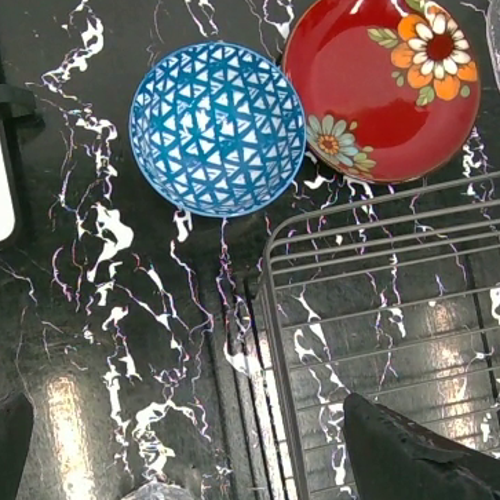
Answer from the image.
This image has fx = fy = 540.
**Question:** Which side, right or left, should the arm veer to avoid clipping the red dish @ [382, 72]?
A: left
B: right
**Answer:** A

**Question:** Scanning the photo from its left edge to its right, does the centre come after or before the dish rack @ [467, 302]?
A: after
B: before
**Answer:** B

